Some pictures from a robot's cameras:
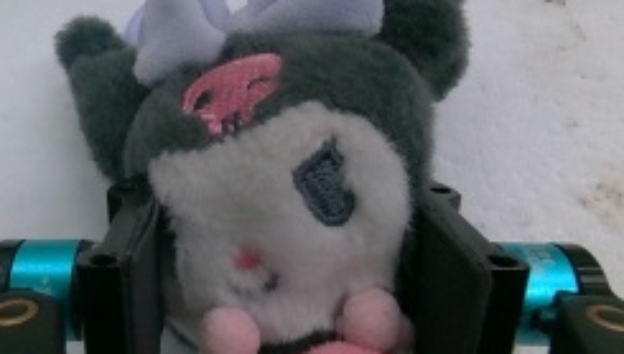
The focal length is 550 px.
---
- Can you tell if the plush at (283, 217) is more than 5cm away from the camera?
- Yes.
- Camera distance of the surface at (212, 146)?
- About 8.1cm.
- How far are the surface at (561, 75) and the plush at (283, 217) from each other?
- About 10.1cm.
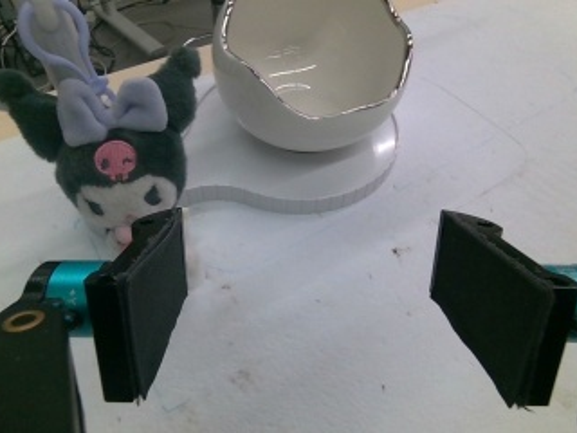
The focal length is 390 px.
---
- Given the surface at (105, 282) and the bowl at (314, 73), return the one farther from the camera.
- The bowl at (314, 73).
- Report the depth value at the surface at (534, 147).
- About 33.6cm.
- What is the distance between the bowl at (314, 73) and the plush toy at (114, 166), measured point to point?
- About 19.0cm.
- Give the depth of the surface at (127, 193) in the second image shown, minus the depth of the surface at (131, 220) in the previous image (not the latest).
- 10.2cm.
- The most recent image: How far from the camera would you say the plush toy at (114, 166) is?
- About 17.9cm.
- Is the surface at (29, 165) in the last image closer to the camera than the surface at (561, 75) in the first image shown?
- No.
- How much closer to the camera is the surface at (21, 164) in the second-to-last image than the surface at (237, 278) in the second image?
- 10.9cm.
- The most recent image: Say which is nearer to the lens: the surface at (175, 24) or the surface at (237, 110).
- The surface at (237, 110).
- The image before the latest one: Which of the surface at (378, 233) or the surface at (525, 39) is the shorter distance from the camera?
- The surface at (378, 233).
